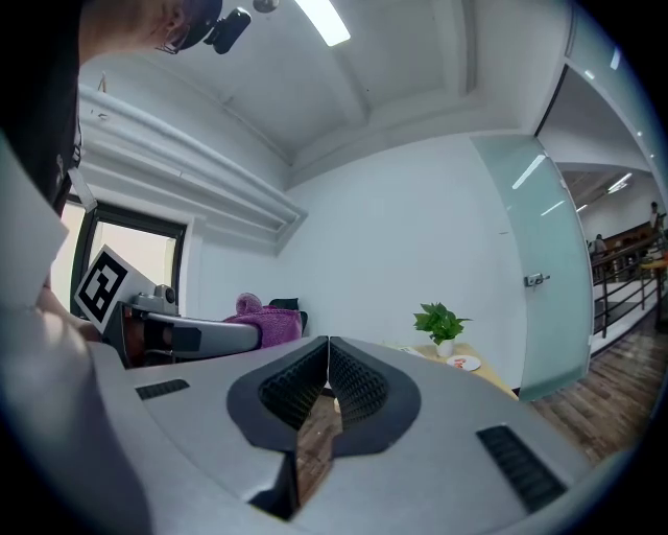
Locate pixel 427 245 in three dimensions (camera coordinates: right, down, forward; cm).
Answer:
(77.7, -14.7, 118.4)

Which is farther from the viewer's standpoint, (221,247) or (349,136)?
(349,136)

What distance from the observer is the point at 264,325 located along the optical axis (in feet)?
0.475

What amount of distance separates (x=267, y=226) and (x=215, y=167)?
40.13 inches

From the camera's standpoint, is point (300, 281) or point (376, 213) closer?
point (376, 213)

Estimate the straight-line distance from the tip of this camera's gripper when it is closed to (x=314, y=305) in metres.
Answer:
1.565

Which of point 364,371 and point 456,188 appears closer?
point 364,371

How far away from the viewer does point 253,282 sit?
5.345 feet

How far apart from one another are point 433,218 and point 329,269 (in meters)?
1.073

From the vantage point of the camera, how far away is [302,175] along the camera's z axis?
7.163ft

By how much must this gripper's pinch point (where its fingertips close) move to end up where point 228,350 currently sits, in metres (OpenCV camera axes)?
(-0.086, 0.025, 0.008)

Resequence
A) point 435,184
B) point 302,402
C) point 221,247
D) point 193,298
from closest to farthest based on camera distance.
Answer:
1. point 302,402
2. point 193,298
3. point 435,184
4. point 221,247

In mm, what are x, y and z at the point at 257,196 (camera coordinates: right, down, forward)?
(-747, -651, 1406)

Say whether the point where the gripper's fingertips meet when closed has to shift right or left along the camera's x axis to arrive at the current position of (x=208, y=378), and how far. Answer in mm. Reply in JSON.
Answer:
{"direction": "left", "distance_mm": 43}

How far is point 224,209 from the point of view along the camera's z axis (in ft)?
4.553

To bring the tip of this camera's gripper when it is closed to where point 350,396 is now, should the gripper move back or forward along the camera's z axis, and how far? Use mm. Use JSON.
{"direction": "back", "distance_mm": 28}

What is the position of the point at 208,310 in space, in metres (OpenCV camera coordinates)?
(-1.086, 0.418, 1.135)

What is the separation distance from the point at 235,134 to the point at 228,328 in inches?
95.59

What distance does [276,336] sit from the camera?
14.8cm

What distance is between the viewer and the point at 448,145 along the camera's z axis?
1.148m

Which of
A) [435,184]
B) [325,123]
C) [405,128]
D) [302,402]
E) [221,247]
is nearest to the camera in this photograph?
[302,402]

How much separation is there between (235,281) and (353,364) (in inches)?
66.52

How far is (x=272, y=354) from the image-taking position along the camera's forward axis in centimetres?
7.7

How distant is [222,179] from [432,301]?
6.448 feet

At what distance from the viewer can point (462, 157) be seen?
1.074m

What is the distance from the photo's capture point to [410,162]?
1330mm

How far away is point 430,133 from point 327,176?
4.560 ft
